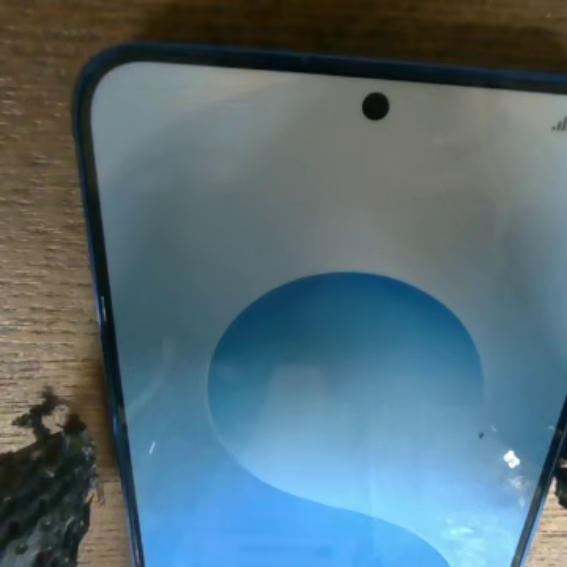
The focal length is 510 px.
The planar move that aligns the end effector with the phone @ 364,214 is 0.4 centimeters right and 5.0 centimeters up.
